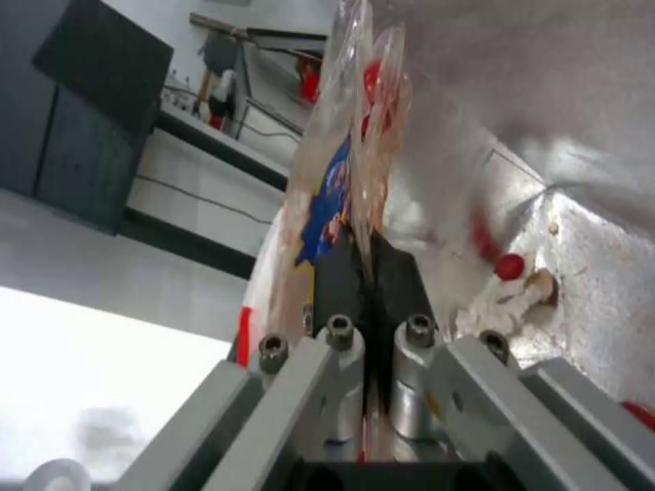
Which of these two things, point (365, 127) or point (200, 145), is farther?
point (200, 145)

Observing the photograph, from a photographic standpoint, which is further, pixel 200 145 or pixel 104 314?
pixel 200 145

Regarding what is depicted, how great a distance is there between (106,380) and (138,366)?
0.273ft

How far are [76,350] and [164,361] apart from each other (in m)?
0.188

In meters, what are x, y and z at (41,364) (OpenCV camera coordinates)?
(-0.656, 0.199, 0.754)

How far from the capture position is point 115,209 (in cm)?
72.9

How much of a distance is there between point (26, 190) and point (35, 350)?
0.902 feet

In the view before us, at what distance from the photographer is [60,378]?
30.98 inches

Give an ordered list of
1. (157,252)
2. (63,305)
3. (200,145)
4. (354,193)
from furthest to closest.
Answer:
(200,145), (157,252), (63,305), (354,193)

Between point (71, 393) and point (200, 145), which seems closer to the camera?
point (71, 393)

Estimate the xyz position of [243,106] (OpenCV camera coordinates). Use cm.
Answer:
(-46.4, -57.7, 179.2)

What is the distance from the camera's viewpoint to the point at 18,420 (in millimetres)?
814

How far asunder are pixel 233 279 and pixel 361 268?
3.103 feet

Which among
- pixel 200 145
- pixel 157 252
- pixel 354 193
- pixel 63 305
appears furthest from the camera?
pixel 200 145

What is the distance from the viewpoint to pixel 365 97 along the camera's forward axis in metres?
0.144

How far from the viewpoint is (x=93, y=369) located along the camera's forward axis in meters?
0.802

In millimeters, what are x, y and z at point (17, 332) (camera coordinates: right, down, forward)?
(-658, 133, 697)

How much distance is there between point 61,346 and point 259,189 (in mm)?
805

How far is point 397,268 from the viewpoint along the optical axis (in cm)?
11.7

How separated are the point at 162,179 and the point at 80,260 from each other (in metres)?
0.364

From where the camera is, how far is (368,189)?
0.132m

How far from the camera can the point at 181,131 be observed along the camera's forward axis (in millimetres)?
1231

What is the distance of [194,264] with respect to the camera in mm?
954
